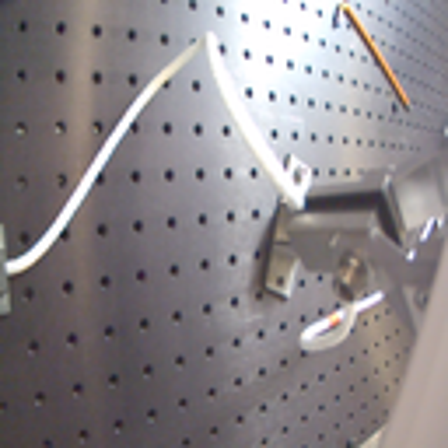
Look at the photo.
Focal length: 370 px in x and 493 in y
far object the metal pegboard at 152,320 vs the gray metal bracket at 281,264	the gray metal bracket
